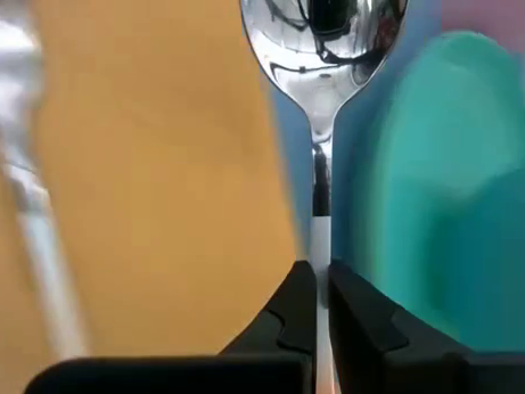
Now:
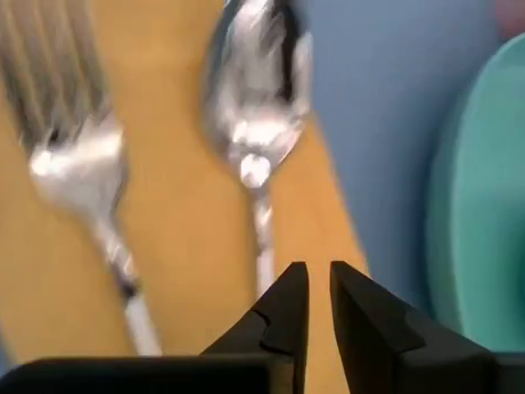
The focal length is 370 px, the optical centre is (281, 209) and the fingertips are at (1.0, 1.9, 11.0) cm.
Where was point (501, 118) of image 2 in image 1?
[433, 109]
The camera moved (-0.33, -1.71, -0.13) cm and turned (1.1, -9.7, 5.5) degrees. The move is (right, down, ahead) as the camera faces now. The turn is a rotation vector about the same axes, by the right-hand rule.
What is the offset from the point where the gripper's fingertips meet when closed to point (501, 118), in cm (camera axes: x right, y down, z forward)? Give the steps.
In image 1: (433, 109)
Lens distortion: small
Without the rotation = (433, 109) rotated by (-1.1, 9.7, -5.5) degrees = (500, 90)
Shift in y = 90 - 118 = -28 px
Pixels from centre = 90 - 209 = -119 px
Depth = (focal length * move down - pixels from centre * move ahead) / shift = (370 * (-1.71) - (-119) * (-0.13)) / (-28) = (-632.7 - 15.47) / (-28) = -648.17 / (-28) = 23.1 cm
Right of the camera ≈ 13.9 cm
Down from the camera ≈ -5.7 cm
From the fingertips = (right, down, depth) - fingertips = (13.9, -5.7, 23.1) - (1.0, 1.9, 11.0) = (12.9, -7.6, 12.1) cm
Would the fingertips close on that exact spot? no
